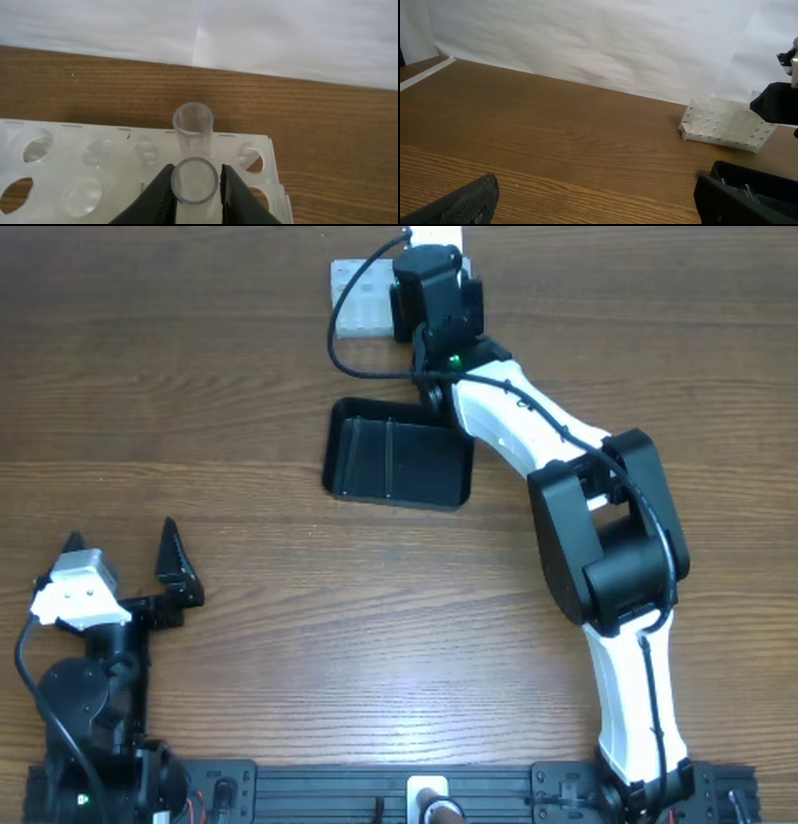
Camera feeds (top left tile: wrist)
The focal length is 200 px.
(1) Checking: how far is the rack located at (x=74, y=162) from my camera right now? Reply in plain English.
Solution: Along the camera's viewing axis, the rack located at (x=74, y=162) is 11.3 centimetres out.
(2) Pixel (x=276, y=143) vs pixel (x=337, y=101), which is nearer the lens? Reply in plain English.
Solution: Between pixel (x=337, y=101) and pixel (x=276, y=143), the nearer to the camera turns out to be pixel (x=276, y=143).
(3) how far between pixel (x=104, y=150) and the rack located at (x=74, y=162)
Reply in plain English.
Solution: The actual distance between pixel (x=104, y=150) and the rack located at (x=74, y=162) is close to 1.7 centimetres.
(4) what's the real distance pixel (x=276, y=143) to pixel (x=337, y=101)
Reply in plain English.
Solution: The distance from pixel (x=276, y=143) to pixel (x=337, y=101) is 12.0 centimetres.
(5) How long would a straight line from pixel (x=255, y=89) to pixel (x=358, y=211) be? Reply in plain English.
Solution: From pixel (x=255, y=89) to pixel (x=358, y=211) it is 16.9 centimetres.
